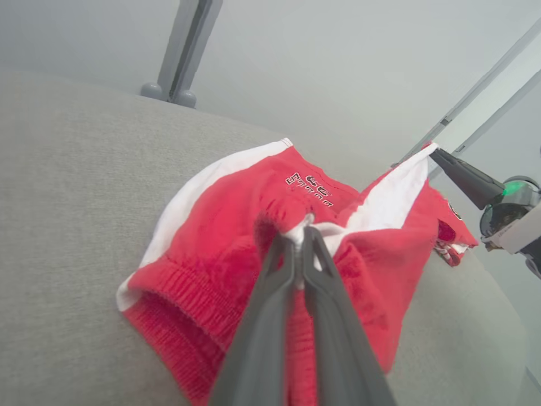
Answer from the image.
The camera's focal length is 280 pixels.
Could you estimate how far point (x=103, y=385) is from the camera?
approx. 12.5 centimetres
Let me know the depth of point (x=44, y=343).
approx. 12.6 centimetres
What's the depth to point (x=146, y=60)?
approx. 57.3 centimetres
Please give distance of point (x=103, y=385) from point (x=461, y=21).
approx. 107.2 centimetres
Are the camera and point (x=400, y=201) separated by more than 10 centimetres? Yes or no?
yes
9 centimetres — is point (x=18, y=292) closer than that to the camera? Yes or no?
no
